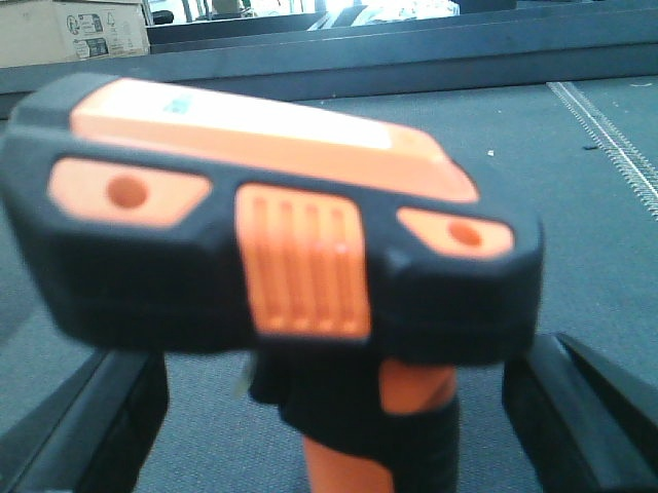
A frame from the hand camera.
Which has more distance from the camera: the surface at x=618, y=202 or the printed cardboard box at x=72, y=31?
The printed cardboard box at x=72, y=31, it's more distant.

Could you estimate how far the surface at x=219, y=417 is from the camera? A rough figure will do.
The camera is 0.26 m from the surface at x=219, y=417.

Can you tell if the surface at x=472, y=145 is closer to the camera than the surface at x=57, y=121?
no

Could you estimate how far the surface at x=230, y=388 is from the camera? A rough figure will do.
The surface at x=230, y=388 sits about 0.28 m away.

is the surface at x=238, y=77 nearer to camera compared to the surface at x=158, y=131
no

